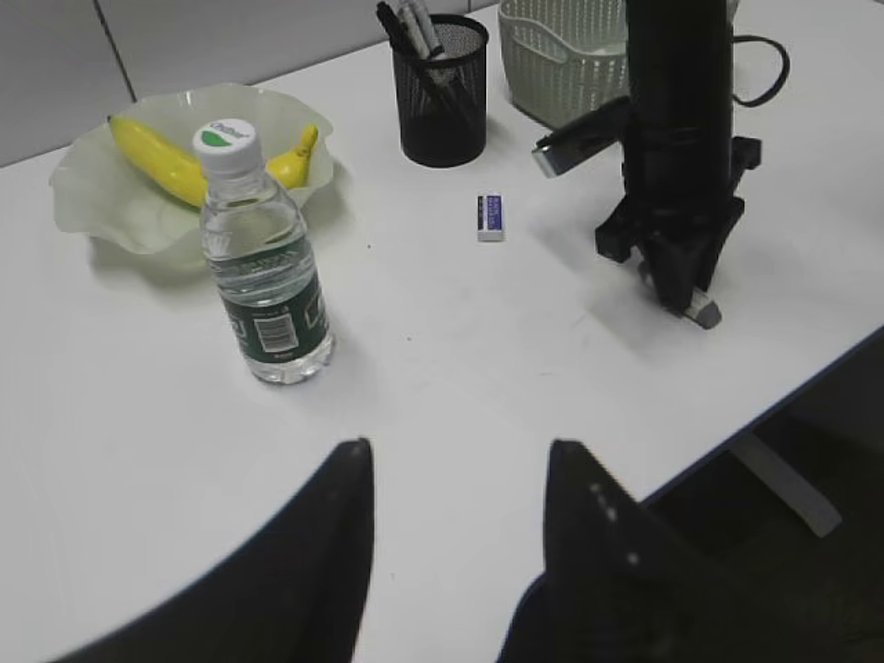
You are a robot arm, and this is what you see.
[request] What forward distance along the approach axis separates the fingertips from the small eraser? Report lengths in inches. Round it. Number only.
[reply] 17
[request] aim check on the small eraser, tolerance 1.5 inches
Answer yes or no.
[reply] No.
